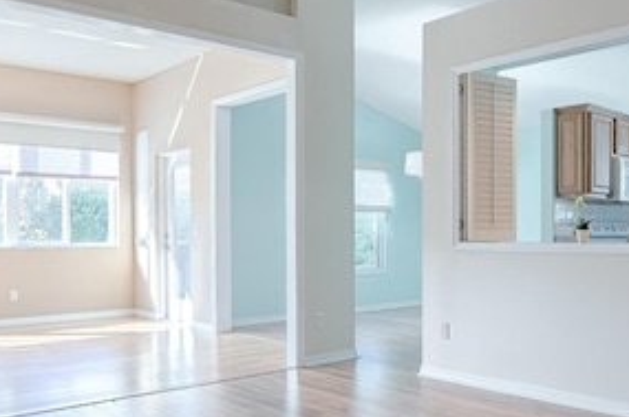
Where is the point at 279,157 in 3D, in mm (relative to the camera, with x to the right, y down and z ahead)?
(-397, -632, 8459)

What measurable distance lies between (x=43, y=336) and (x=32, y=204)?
6.17ft

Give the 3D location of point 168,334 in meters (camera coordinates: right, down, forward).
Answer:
(-1.56, 1.41, 7.44)

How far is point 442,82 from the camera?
4.91 m

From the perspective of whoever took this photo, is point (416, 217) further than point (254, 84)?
Yes

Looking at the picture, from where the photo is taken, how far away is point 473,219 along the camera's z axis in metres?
4.79

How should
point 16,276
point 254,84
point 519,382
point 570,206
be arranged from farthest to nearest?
point 16,276 → point 254,84 → point 570,206 → point 519,382

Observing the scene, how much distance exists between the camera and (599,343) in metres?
3.76

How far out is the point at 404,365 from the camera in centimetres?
535

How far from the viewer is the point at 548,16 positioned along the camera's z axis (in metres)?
4.13

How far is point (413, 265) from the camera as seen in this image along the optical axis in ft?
32.3

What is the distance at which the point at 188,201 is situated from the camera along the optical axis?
8.30m

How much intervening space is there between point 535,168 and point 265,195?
3.46 m

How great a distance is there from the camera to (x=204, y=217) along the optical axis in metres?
7.90

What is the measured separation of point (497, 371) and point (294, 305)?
1815 mm

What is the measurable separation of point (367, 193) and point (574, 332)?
5.68m

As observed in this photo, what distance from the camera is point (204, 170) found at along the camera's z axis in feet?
26.0

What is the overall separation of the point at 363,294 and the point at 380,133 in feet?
7.87

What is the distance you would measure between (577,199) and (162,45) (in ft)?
15.3

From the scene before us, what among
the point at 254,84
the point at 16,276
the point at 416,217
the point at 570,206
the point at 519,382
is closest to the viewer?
the point at 519,382

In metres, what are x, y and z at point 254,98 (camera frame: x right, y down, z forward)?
(-0.59, -1.17, 7.17)

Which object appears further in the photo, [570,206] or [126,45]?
[126,45]

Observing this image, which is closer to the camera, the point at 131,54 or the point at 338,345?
the point at 338,345
